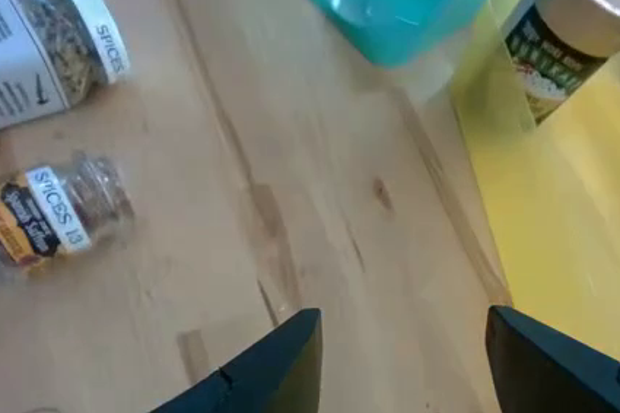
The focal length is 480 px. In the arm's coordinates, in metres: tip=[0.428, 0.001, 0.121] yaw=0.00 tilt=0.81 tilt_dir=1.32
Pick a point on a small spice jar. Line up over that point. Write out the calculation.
Small spice jar: pixel (41, 212)
Spot straight below the gripper: (322, 400)
Offset right in the image ≈ -0.119 m
Offset up in the image ≈ 0.059 m
Image right, in the arm's axes = (cos(yaw), sin(yaw)) = (cos(0.00), sin(0.00)) = (1.000, 0.000)
Image up, in the arm's axes = (-sin(yaw), cos(yaw)) = (0.000, 1.000)
Move = offset right · image right + offset up · image up = -0.119 · (1.000, 0.000) + 0.059 · (0.000, 1.000) = (-0.119, 0.059) m
New position = tip + move = (0.428, 0.001) + (-0.119, 0.059) = (0.309, 0.060) m
Length of the move = √((-0.119)² + 0.059²) = 0.133 m
Lined up to begin with (within 0.02 m)? 0.133 ≥ 0.02, so no
